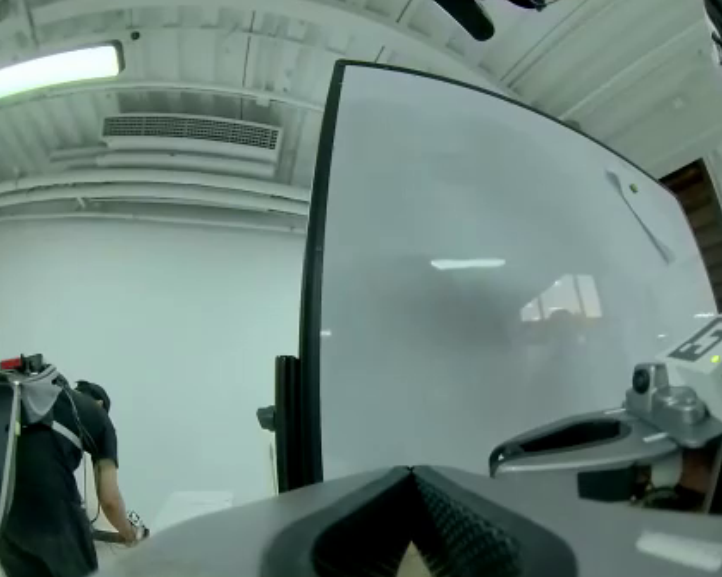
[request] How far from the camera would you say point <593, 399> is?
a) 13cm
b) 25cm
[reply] b)
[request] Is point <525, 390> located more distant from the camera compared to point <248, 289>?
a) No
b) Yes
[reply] a)
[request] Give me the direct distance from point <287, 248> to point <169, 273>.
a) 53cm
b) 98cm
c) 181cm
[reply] b)
